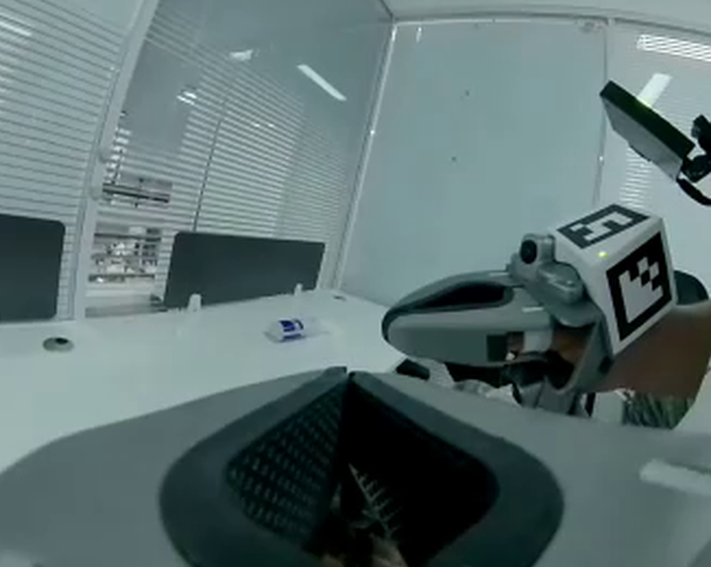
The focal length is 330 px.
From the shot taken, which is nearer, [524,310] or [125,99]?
[524,310]

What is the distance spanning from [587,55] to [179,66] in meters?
1.64

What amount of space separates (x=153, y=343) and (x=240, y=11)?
982 millimetres

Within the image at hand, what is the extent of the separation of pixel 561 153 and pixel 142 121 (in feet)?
5.00

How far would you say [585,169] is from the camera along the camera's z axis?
1.15 m

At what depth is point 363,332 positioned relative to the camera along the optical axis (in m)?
1.17

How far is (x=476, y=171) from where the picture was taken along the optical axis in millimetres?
1366

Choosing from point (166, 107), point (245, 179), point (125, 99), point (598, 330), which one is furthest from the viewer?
point (245, 179)

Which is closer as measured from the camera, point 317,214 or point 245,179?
point 245,179

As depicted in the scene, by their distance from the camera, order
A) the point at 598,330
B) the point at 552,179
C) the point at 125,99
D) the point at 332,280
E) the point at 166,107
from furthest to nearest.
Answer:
1. the point at 332,280
2. the point at 552,179
3. the point at 166,107
4. the point at 125,99
5. the point at 598,330

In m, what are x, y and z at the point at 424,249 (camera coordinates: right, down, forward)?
(0.322, -0.153, 1.519)

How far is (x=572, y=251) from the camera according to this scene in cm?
18.4

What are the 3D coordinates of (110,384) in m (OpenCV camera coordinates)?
(-0.450, 0.210, 0.535)

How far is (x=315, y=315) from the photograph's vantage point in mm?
1224

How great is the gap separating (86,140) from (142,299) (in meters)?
0.45

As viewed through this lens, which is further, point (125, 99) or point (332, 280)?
point (332, 280)

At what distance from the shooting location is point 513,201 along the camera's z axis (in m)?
1.31

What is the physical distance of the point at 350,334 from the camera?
112.6 cm

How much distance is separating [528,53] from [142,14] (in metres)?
1.55

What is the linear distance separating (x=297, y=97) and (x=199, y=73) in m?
0.43

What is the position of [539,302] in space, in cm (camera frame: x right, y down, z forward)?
(11.2, 1.5, 19.1)

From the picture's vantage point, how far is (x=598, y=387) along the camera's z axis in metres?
0.22

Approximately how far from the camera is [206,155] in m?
0.86
